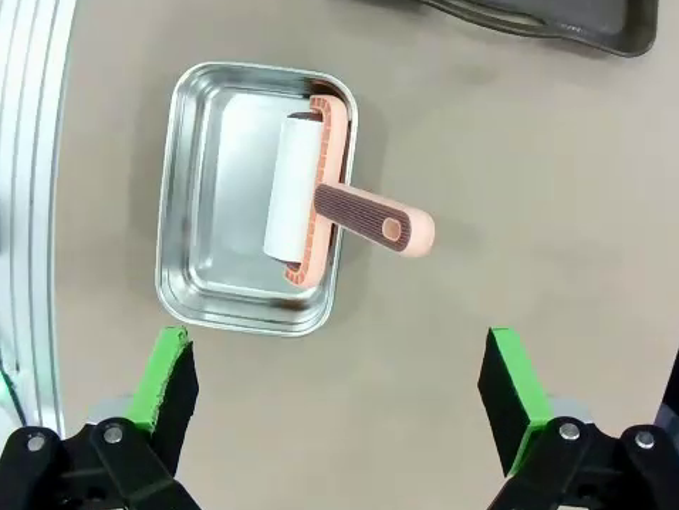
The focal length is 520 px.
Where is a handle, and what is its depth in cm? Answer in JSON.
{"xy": [388, 222], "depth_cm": 25.7}
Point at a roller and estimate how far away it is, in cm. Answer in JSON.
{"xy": [310, 199], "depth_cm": 34.7}
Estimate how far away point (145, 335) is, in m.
0.409
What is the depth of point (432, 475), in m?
0.436
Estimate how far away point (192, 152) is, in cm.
37.7
